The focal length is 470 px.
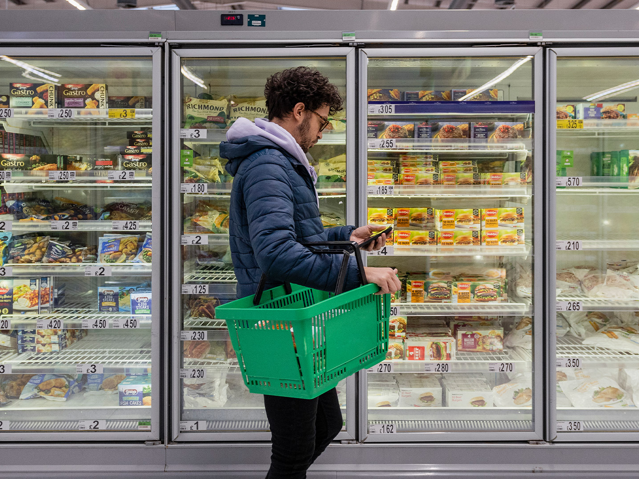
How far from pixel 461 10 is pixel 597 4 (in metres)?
2.43

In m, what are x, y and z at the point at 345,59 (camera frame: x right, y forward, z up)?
(0.13, 2.41, 0.93)

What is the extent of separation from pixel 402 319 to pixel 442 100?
3.91 feet

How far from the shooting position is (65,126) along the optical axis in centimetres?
273

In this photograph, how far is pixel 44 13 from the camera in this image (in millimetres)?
2326

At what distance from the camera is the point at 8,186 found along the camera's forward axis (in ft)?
8.30

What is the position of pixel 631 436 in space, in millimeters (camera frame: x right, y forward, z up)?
(1581, 2378, -1000)

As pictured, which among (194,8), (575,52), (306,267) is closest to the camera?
(306,267)

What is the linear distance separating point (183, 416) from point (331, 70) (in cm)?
206

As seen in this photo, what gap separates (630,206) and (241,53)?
2.47 metres

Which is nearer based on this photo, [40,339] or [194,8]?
[40,339]

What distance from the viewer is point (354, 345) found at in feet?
4.48

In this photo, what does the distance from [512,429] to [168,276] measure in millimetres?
1919

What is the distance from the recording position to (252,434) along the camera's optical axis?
2399 millimetres

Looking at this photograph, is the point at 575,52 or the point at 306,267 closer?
the point at 306,267

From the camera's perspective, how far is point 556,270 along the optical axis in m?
2.78

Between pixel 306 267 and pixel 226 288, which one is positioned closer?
pixel 306 267

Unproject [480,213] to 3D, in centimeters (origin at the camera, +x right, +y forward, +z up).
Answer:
(88, 256, 14)

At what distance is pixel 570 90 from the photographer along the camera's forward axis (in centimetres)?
291

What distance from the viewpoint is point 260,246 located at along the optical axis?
124cm

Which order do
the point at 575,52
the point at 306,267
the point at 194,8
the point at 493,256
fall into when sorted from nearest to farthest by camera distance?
1. the point at 306,267
2. the point at 575,52
3. the point at 493,256
4. the point at 194,8

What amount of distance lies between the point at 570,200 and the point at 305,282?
7.66ft

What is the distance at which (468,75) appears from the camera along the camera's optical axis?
109 inches
